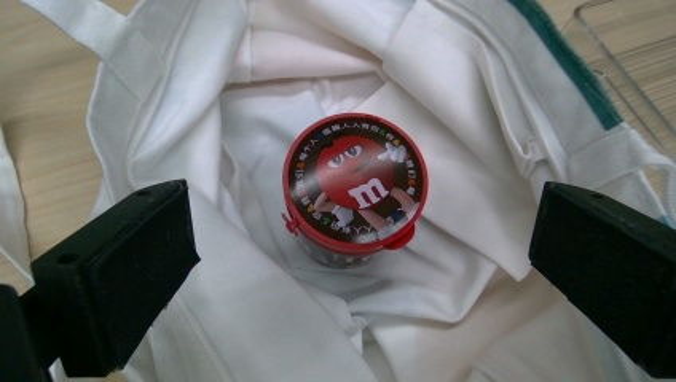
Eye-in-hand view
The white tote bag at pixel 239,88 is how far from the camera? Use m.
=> 0.243 metres or so.
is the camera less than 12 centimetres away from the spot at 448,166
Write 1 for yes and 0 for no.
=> 0
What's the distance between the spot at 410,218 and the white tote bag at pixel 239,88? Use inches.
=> Looks like 6.4 inches.
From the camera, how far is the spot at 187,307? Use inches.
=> Roughly 5.5 inches.
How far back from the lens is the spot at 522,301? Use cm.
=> Close to 19.5 centimetres.
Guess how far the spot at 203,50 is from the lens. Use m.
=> I'd say 0.196 metres.
